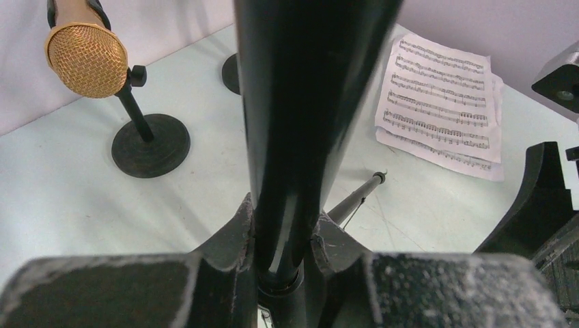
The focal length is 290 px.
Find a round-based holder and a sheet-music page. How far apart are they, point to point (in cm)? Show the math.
Round-based holder: pixel (145, 160), depth ≈ 42.3 cm
Sheet-music page: pixel (437, 106), depth ≈ 54.5 cm
Offset across the image ≈ 49.5 cm
Depth offset = 54.5 - 42.3 = 12.2 cm
Straight-line distance = √(offset across the image² + depth offset²) = √(49.5² + 12.2²) = 51.0 cm
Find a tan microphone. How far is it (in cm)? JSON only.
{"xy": [85, 51], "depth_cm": 19.0}
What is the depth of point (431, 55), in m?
0.62
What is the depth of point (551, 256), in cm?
15.1
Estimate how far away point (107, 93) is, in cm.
21.0
